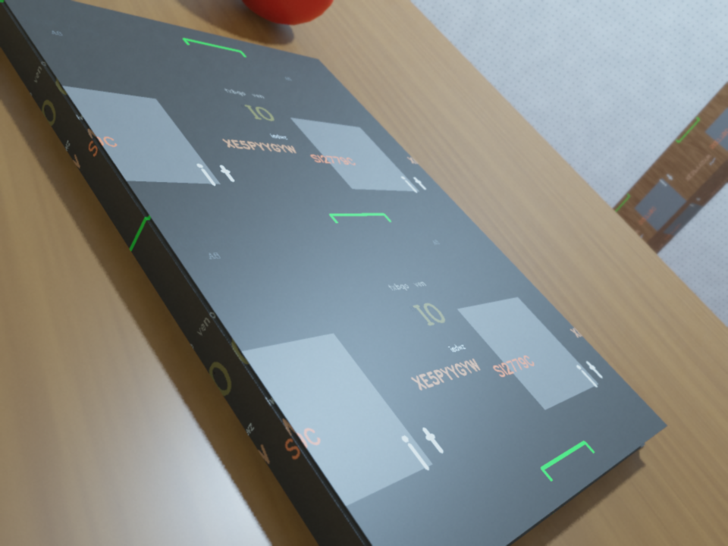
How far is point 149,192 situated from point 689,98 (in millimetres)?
3080

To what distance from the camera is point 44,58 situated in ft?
0.744

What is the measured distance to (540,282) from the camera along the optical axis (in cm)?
34.3

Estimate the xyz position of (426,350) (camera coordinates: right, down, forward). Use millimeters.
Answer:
(19, 24, 220)

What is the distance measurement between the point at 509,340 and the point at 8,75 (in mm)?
190

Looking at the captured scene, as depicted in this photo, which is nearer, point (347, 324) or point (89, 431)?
point (89, 431)

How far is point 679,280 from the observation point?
47.2cm

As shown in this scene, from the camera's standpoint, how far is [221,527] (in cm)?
15.1

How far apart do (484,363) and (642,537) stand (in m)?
0.076

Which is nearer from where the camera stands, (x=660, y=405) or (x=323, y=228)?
(x=323, y=228)

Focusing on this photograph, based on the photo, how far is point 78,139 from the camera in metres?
0.215

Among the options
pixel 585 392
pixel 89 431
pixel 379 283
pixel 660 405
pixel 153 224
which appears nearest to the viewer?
pixel 89 431

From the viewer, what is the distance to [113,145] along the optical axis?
0.211 meters

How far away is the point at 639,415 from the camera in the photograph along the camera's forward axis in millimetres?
265

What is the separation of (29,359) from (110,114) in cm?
9.5

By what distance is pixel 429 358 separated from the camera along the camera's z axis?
0.217 metres

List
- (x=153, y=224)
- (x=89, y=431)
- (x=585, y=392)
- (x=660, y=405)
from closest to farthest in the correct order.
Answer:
1. (x=89, y=431)
2. (x=153, y=224)
3. (x=585, y=392)
4. (x=660, y=405)

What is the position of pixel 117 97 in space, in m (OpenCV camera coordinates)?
(-0.080, -0.057, 0.233)

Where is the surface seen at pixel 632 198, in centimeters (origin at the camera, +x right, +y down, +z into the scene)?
(58.9, -16.4, 157.1)

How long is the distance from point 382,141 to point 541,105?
2.838 metres

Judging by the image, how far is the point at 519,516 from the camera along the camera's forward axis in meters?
0.185

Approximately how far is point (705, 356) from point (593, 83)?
2.761 metres
